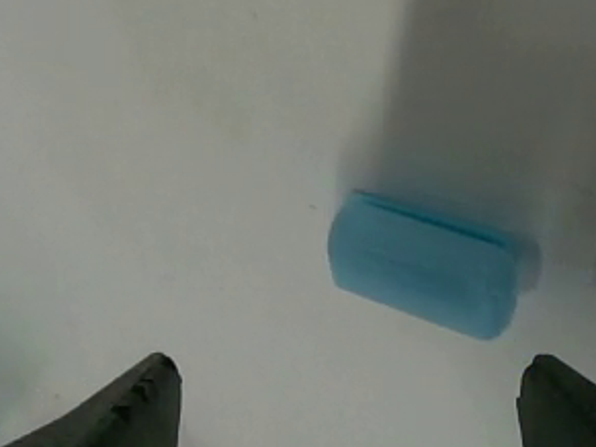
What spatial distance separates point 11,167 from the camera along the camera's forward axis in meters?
0.261

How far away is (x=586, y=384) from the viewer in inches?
4.67

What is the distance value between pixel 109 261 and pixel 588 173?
18.2 cm

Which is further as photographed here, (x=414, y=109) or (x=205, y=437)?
(x=205, y=437)

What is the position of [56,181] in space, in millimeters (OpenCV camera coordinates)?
(-73, -13, 252)

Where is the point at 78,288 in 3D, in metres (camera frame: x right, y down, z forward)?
(-0.083, 0.025, 0.312)

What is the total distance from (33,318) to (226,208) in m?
0.196

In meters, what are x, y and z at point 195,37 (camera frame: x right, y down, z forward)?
(-0.021, -0.038, 0.168)

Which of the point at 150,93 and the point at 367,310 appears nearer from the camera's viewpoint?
the point at 150,93

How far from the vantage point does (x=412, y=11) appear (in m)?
0.133

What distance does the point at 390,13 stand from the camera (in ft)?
0.445

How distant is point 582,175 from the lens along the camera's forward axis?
0.139 metres

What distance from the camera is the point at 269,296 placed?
235mm

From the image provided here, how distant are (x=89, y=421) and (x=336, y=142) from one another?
81 millimetres

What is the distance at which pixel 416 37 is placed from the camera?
5.38 inches

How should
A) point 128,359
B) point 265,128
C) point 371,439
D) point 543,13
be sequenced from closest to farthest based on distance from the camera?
point 543,13
point 265,128
point 371,439
point 128,359

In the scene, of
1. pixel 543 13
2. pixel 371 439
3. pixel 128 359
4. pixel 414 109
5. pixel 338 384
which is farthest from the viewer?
pixel 128 359

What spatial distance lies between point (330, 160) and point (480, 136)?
0.039m

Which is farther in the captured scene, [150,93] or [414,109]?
[150,93]

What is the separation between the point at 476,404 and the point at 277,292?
0.064 m

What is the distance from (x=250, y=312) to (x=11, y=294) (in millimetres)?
155

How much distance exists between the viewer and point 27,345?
41.2 centimetres

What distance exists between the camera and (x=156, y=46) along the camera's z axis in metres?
0.176
